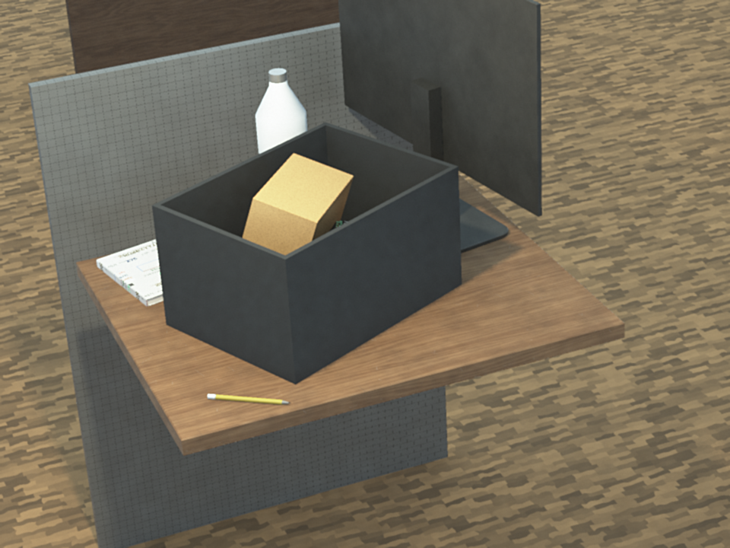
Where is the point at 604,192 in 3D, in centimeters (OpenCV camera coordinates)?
(65.7, -22.4, 497.8)

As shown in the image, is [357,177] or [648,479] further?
[648,479]

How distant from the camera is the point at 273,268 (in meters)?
2.737

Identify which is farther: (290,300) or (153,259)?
(153,259)

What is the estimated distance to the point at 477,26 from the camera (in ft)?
9.673

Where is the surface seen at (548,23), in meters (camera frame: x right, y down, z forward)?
(0.617, -0.842, 6.115)

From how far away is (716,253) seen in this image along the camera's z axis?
4.640 m

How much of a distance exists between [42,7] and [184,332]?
12.445ft

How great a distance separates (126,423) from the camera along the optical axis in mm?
3552

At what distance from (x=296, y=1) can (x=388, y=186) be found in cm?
240.7

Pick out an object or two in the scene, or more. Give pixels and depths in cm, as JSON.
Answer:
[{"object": "box", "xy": [297, 205], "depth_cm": 284.5}]

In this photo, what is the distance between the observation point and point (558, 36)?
6.007m

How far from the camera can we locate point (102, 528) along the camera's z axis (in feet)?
11.932

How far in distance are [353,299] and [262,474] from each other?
3.176 feet

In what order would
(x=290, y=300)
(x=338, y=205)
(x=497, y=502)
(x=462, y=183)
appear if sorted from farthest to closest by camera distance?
(x=497, y=502) → (x=462, y=183) → (x=338, y=205) → (x=290, y=300)

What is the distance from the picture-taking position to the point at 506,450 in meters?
3.910

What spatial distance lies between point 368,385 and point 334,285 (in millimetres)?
163

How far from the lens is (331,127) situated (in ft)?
10.251
